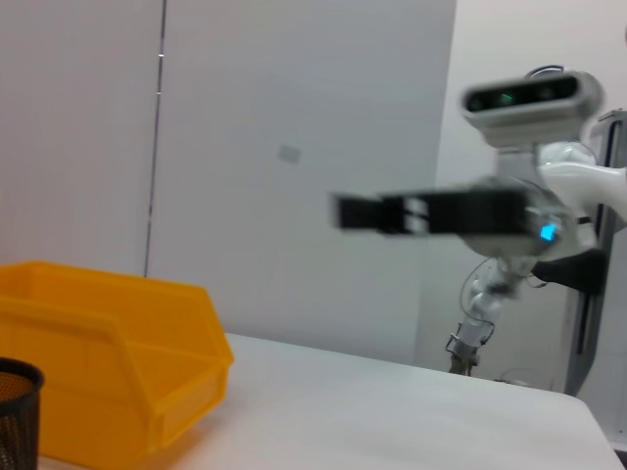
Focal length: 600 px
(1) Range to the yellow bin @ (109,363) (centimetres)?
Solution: about 41.3 centimetres
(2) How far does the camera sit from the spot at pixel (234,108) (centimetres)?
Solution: about 83.4 centimetres
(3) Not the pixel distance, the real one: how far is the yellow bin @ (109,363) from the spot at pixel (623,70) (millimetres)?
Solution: about 2408 millimetres
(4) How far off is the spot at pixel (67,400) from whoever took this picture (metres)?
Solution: about 0.430 metres
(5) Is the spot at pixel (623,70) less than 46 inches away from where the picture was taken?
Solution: no
